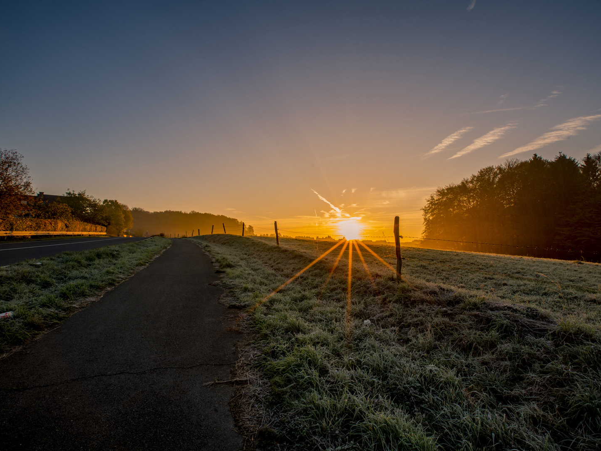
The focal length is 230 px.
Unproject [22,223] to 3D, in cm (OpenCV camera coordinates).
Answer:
(-2286, -11, 1931)

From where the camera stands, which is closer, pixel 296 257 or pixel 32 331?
pixel 32 331

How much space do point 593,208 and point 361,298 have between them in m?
35.3

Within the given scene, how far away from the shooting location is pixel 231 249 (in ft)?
61.4

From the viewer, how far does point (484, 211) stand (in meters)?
35.6

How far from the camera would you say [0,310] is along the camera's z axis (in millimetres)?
4399

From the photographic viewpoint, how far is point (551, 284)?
7.80 metres

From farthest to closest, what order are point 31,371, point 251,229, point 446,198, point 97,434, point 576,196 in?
point 251,229
point 446,198
point 576,196
point 31,371
point 97,434

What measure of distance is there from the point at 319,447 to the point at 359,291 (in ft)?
14.7

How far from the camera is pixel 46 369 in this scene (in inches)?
124

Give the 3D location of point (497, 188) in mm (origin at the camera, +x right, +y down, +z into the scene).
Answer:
(30756, -5677, 34336)

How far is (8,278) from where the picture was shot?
5823 millimetres

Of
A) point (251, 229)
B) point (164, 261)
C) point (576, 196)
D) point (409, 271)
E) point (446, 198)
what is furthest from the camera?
point (251, 229)

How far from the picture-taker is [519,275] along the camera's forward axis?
10.2 m

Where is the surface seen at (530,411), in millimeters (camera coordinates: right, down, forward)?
(2464, 1990, 2341)

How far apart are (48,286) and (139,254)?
6.53 m

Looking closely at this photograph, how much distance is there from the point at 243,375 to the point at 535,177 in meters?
42.7

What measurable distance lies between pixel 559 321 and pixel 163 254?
1728 cm

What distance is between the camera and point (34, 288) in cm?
559

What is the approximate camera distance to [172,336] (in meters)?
4.24

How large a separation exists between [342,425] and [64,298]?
6773 mm

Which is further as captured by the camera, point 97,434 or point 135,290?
point 135,290

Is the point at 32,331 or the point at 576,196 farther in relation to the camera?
the point at 576,196
